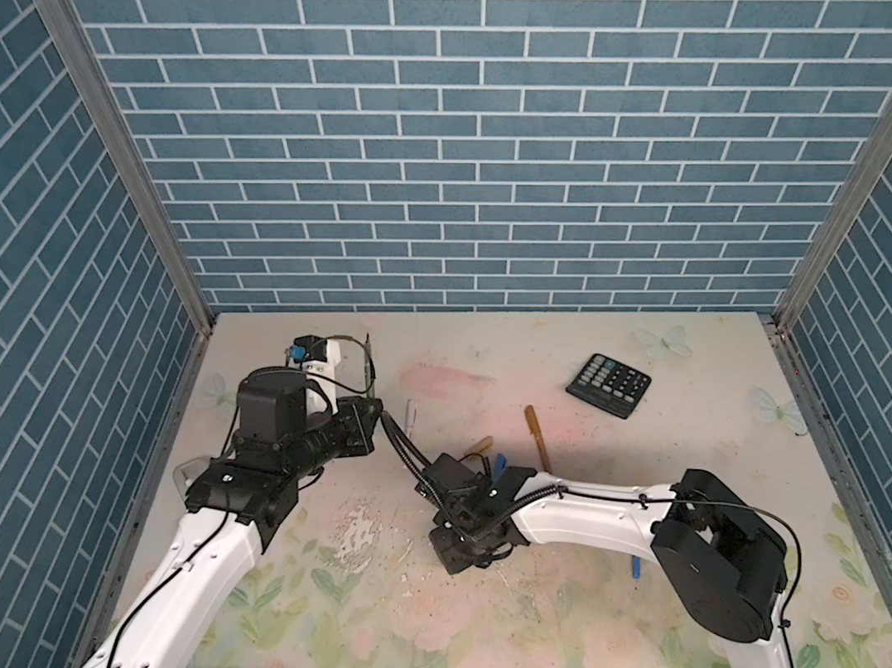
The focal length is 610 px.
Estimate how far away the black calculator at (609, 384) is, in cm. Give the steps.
Real span ≈ 12.1 cm
Edges: (579, 369), (639, 399)
Span in the image = √((639 − 579)² + (399 − 369)²) = 67 px
Distance from the camera = focal length × real span / span in the image = 610 × 12.1 / 67 = 110.2 cm
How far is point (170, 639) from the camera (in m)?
0.447
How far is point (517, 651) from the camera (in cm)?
83.5
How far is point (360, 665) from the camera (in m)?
0.823
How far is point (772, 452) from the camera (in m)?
1.048
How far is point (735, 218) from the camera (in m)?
1.098
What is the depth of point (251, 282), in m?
1.216
